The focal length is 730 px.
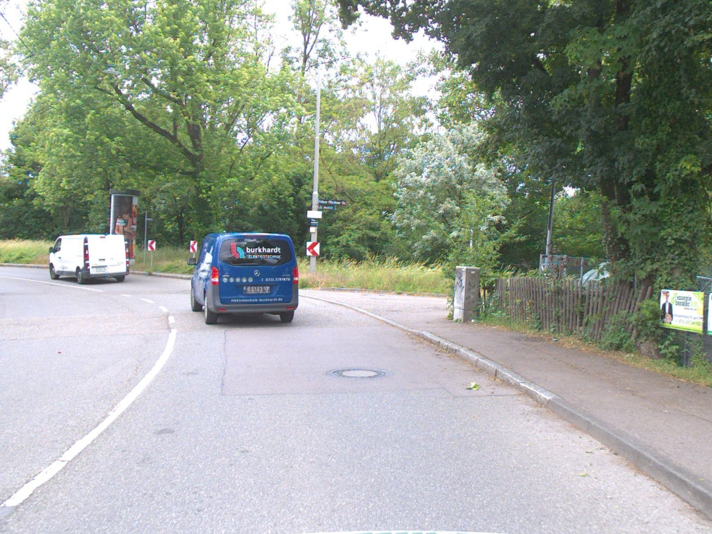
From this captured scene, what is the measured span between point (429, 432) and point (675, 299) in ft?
17.1

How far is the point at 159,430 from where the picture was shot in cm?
623

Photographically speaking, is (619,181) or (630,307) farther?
(619,181)

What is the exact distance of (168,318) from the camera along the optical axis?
1657 cm

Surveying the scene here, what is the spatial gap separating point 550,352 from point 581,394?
9.42 feet

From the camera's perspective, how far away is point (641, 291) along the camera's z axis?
10.5 m

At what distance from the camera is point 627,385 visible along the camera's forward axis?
7725 millimetres

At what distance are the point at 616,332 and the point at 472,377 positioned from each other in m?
2.94

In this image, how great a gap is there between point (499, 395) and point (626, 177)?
6144mm

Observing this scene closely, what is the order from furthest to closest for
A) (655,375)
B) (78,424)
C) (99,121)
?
(99,121)
(655,375)
(78,424)

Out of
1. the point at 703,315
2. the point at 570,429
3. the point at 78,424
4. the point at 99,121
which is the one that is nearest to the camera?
the point at 570,429

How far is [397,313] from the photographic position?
662 inches

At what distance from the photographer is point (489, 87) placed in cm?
1328

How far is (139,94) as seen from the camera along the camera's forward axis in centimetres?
3201

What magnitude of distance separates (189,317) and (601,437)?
39.9ft

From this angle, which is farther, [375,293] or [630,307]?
[375,293]

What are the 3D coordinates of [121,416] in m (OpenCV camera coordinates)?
(-2.14, 1.30, 6.69)

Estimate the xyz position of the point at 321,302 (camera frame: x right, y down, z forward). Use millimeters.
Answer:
(-940, 941, 20114)

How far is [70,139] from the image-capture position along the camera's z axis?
107 feet

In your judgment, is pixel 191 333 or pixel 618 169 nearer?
pixel 618 169

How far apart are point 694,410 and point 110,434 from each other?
5.04m

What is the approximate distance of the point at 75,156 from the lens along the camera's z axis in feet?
114

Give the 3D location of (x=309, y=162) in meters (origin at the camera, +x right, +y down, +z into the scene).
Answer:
(-2.62, -5.62, 40.84)
